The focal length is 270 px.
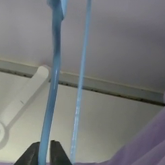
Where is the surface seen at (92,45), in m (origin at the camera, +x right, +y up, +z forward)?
(0.018, 0.068, 0.515)

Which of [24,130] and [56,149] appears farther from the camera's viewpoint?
[24,130]

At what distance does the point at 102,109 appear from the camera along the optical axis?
554mm

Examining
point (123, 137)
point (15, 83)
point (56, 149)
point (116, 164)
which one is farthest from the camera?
point (15, 83)

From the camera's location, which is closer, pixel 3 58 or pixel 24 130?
pixel 24 130

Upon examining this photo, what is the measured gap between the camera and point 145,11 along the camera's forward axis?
427 mm

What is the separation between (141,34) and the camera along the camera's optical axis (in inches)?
18.37

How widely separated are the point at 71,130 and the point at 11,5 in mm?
259

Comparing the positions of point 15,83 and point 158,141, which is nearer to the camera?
point 158,141

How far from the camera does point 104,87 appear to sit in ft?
1.916

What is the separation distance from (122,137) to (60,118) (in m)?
0.130

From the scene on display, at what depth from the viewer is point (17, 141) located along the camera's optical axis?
512mm

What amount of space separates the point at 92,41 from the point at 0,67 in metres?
0.234

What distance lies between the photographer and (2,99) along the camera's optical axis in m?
0.561

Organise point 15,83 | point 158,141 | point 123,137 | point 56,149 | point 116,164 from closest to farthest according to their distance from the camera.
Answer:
1. point 56,149
2. point 158,141
3. point 116,164
4. point 123,137
5. point 15,83

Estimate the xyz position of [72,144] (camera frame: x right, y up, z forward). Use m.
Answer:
(-0.020, -0.119, 0.505)

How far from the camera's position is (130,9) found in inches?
16.91

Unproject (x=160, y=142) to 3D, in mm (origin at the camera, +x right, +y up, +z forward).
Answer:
(102, -79, 355)

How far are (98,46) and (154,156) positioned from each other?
0.791 feet

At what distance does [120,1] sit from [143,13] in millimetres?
40

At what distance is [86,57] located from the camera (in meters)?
0.547

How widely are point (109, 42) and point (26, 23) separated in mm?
157

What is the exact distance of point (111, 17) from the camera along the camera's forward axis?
45.0 centimetres
